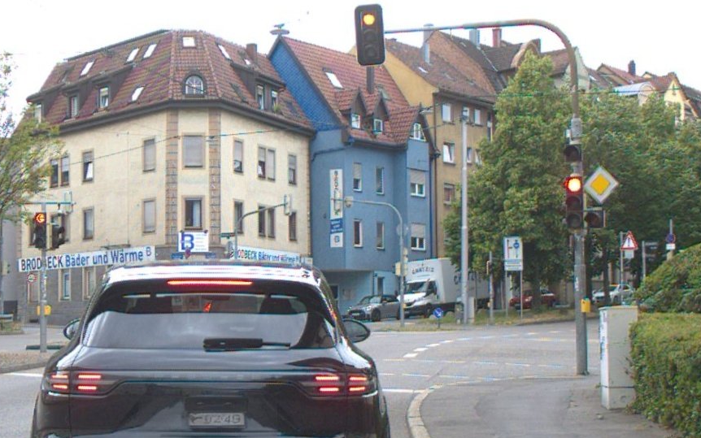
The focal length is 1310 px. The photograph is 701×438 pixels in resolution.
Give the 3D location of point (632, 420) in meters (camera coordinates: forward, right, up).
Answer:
(13.25, 2.75, -1.90)

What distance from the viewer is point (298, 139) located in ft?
261

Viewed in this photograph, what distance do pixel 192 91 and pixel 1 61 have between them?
65.1 feet

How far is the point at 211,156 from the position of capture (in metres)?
70.2

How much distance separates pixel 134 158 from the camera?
72.0 m

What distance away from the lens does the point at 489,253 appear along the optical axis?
220 feet

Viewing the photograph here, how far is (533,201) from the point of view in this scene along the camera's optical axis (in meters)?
65.5

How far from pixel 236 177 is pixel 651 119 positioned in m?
25.4

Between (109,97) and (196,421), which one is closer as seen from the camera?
(196,421)

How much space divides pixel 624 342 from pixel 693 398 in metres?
3.29

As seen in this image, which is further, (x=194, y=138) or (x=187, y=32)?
(x=187, y=32)

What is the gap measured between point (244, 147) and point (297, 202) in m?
7.01

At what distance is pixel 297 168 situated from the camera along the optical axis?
79.2 meters

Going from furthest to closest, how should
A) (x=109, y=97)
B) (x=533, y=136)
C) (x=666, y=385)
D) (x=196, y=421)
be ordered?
(x=109, y=97) > (x=533, y=136) > (x=666, y=385) > (x=196, y=421)

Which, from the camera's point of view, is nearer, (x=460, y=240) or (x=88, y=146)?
(x=460, y=240)

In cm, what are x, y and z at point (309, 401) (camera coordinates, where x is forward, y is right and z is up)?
(654, -20, -87)

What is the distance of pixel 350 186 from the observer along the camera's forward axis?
80211 mm

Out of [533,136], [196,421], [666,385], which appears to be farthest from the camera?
[533,136]

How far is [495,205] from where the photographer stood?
224 ft

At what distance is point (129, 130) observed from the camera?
72.5 m

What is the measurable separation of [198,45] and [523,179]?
19.9 metres

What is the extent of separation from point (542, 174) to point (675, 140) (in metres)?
10.3

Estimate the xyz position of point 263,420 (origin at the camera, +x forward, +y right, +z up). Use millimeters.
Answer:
(6440, -426, -949)
